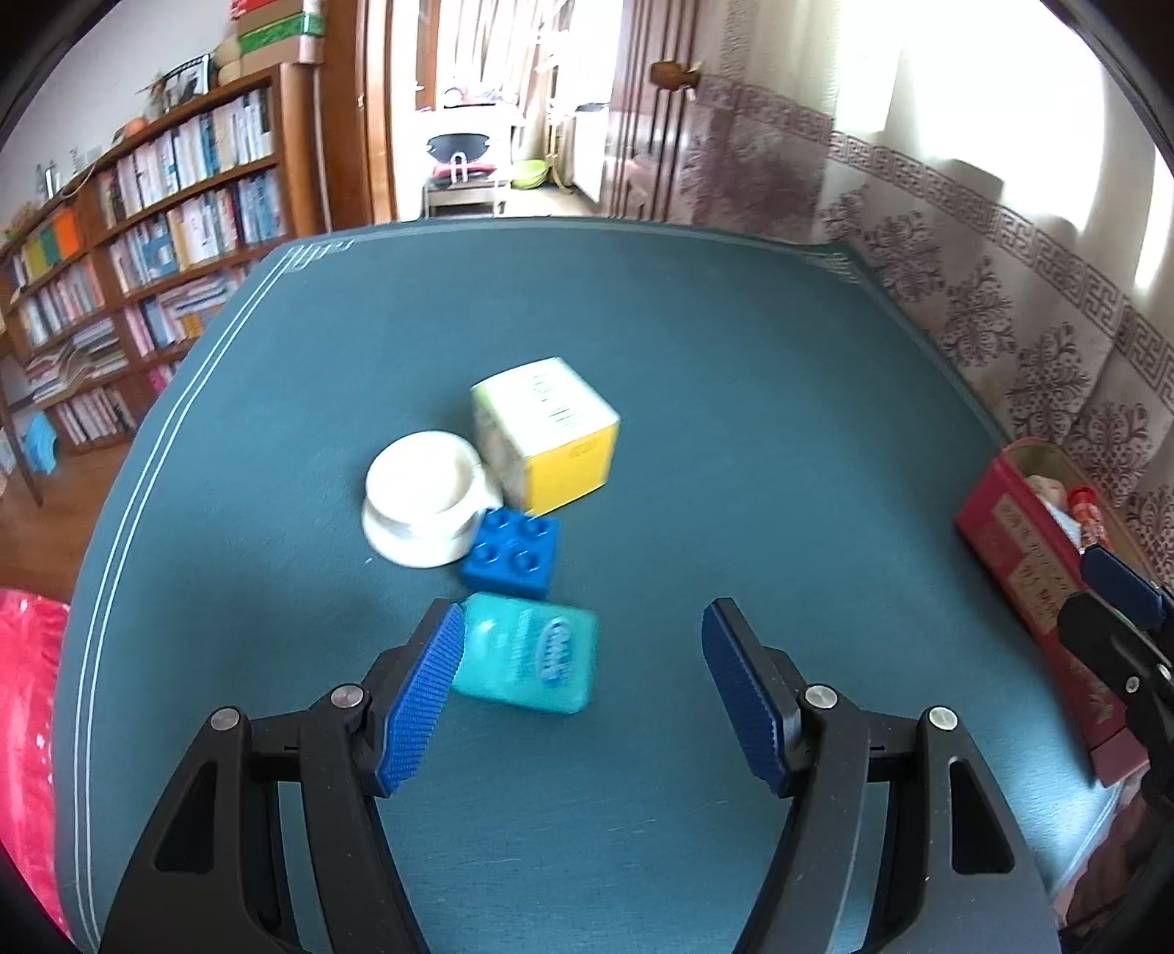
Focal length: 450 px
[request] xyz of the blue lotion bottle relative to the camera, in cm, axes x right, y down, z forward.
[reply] (-1.8, 5.6, 14.7)
